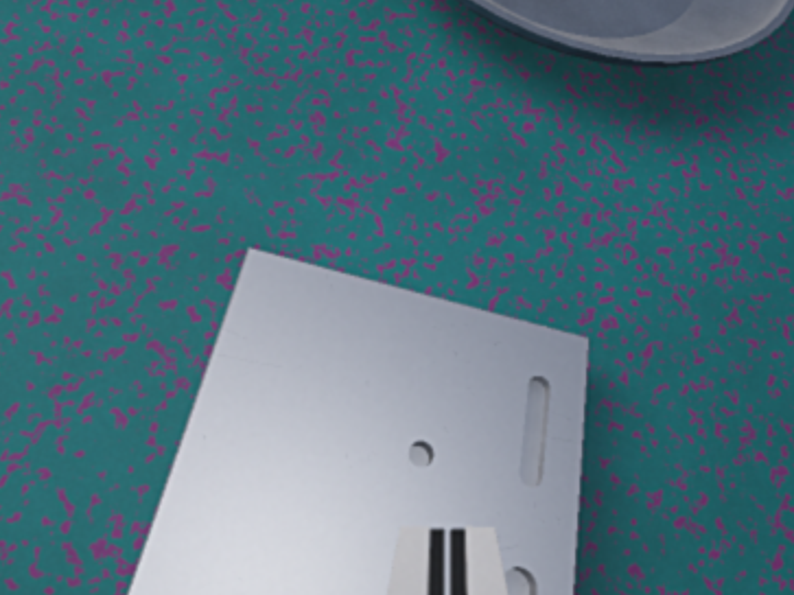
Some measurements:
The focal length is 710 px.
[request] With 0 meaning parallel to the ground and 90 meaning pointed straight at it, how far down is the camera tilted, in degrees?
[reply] 64
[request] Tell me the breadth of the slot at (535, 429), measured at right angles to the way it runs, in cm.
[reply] 0.6
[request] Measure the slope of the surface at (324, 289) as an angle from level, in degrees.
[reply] 0
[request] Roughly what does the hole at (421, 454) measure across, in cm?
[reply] 0.6
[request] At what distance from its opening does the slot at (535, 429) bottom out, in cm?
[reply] 0.3
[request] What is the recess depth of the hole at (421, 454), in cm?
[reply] 0.5
